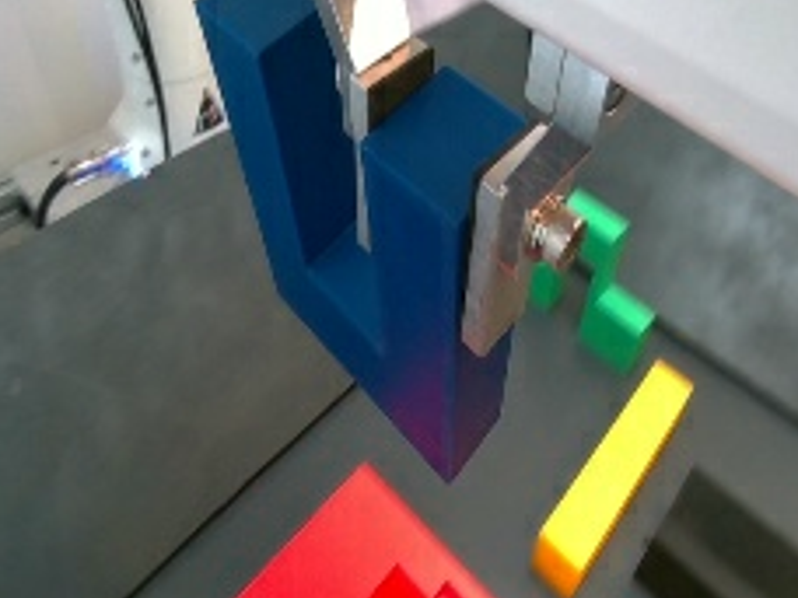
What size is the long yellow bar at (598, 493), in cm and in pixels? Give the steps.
Real size ~ 20.4 cm
Edges: (546, 580), (674, 371)
Size in the image = sqrt((674 - 546)**2 + (580 - 371)**2) = 245 px
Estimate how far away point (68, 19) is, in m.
0.728
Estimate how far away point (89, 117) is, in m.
0.797
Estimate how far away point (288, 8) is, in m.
0.155
